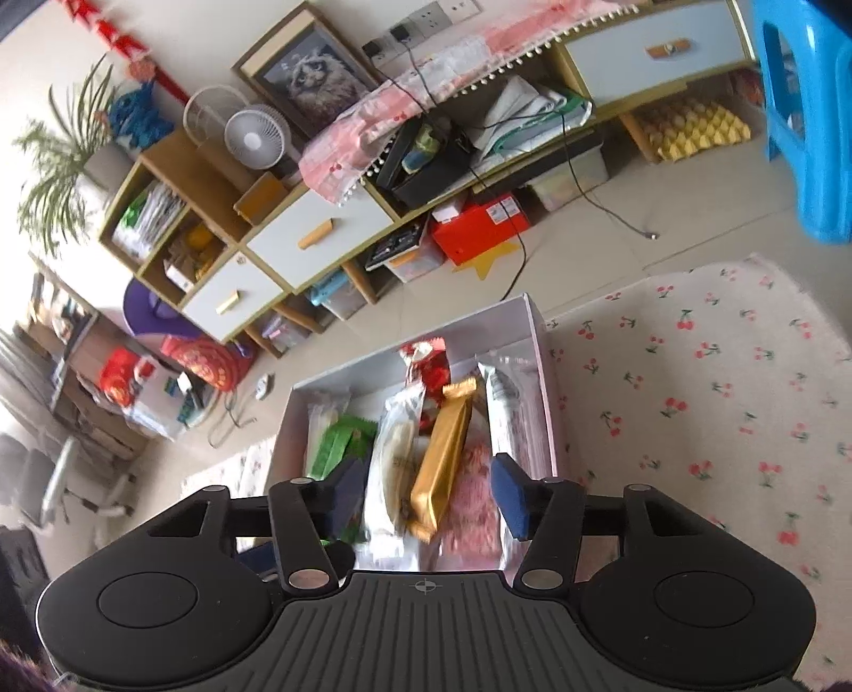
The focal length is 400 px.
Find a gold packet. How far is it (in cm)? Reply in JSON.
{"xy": [433, 486], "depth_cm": 23.4}
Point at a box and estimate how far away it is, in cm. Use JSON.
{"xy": [480, 227], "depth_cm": 92.3}
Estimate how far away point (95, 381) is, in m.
1.451
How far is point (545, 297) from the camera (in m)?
0.778
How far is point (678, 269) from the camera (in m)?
0.614
